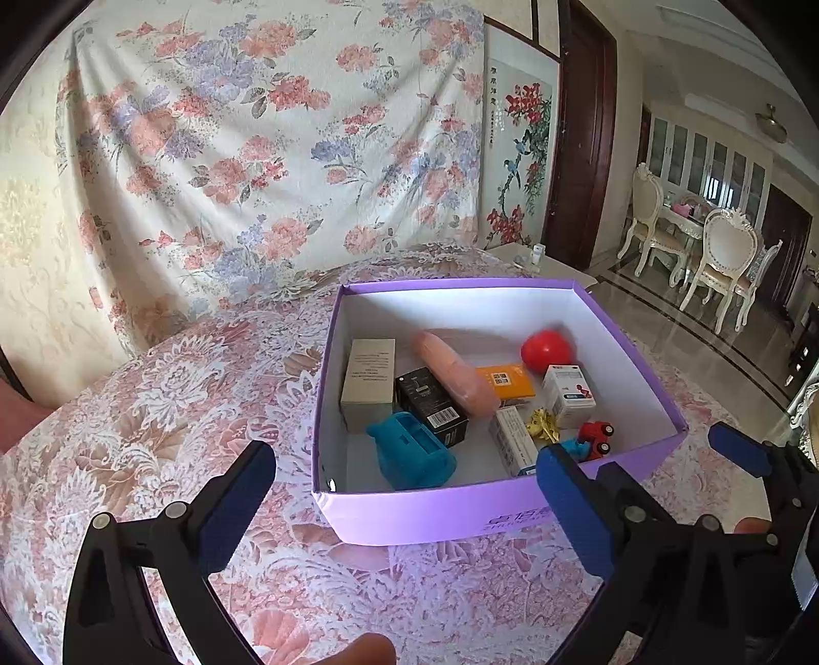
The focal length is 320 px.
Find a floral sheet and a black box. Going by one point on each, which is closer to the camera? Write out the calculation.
Floral sheet: at (256, 154), depth ≈ 54.9 cm
Black box: at (430, 404), depth ≈ 30.5 cm
Compare the depths: 30.5 < 54.9
Closer to the camera: black box
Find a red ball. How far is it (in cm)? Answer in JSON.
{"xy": [545, 351], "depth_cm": 35.1}
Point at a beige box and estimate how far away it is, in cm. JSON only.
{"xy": [369, 384], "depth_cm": 30.9}
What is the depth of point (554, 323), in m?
0.387
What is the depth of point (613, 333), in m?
0.284
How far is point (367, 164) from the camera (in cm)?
73.2
